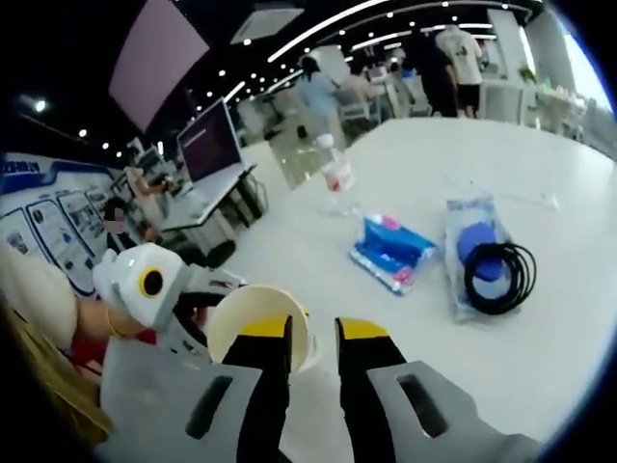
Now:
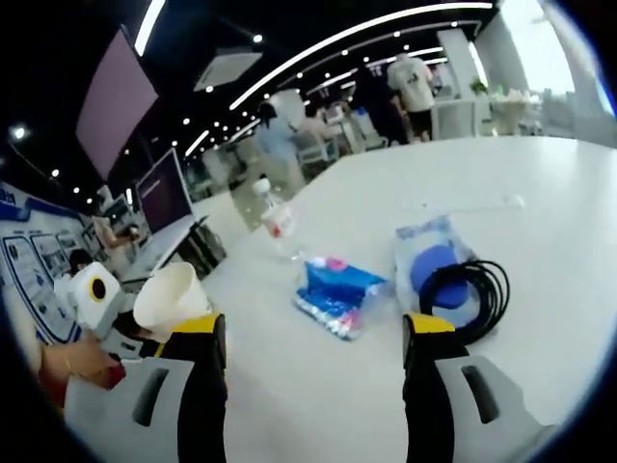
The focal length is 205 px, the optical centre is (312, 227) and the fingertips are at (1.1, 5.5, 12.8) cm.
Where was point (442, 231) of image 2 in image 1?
[486, 211]
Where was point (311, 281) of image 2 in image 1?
[368, 236]
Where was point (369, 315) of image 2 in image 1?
[420, 275]
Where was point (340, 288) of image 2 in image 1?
[397, 247]
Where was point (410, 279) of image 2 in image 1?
[456, 248]
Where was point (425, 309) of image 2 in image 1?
[468, 277]
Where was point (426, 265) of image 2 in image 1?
[471, 238]
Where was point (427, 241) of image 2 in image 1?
[473, 217]
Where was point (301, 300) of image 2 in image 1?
[357, 253]
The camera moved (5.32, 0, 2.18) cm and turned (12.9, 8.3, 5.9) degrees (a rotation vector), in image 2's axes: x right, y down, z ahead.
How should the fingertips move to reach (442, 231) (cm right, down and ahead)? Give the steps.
Match in image 1: (486, 211)
Lens distortion: too large to triangulate
Depth ≈ 28.4 cm
Right of the camera ≈ 21.0 cm
Down from the camera ≈ 0.6 cm
From the fingertips = (right, down, depth) - fingertips = (21.0, 0.6, 28.4) - (1.1, 5.5, 12.8) = (19.9, -4.9, 15.6) cm
Is that point where the fingertips would close? no
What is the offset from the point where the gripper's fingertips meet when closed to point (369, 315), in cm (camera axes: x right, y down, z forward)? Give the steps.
Match in image 1: (420, 275)
Lens distortion: too large to triangulate
Depth ≈ 24.2 cm
Right of the camera ≈ 7.4 cm
Down from the camera ≈ 11.5 cm
From the fingertips = (right, down, depth) - fingertips = (7.4, 11.5, 24.2) - (1.1, 5.5, 12.8) = (6.3, 6.0, 11.4) cm
Is that point where the fingertips would close? no
